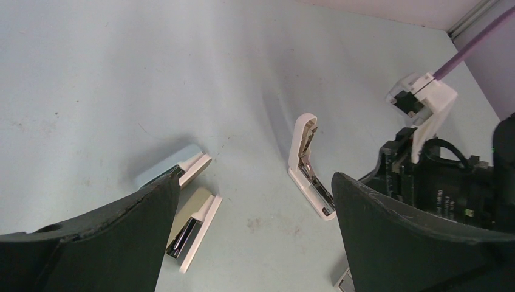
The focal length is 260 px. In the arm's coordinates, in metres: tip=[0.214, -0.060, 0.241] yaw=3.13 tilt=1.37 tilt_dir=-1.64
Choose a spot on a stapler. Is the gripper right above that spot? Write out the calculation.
Stapler: pixel (301, 171)
Spot straight below the gripper: (209, 237)
Offset right in the image ~ 0.130 m
Offset up in the image ~ 0.100 m
Image right, in the arm's axes = (cos(yaw), sin(yaw)) = (cos(3.13), sin(3.13)) = (-1.000, 0.012)
Image up, in the arm's axes = (-sin(yaw), cos(yaw)) = (-0.012, -1.000)
Move = offset right * image right + offset up * image up = 0.130 * (-1.000, 0.012) + 0.100 * (-0.012, -1.000) = (-0.131, -0.098) m
New position = tip + move = (0.214, -0.060) + (-0.131, -0.098) = (0.083, -0.158) m
Distance to move = sqrt((-0.131)**2 + (-0.098)**2) = 0.164 m
Lined up (within 0.02 m)? 0.164 >= 0.02, so no
